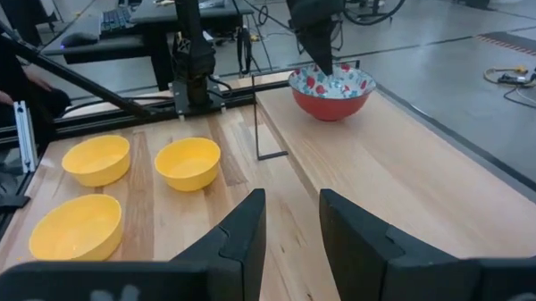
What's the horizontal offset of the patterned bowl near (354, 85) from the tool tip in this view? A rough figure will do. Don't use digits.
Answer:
Right by twelve centimetres
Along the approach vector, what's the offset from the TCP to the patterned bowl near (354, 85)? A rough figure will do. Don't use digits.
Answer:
Thirty-four centimetres
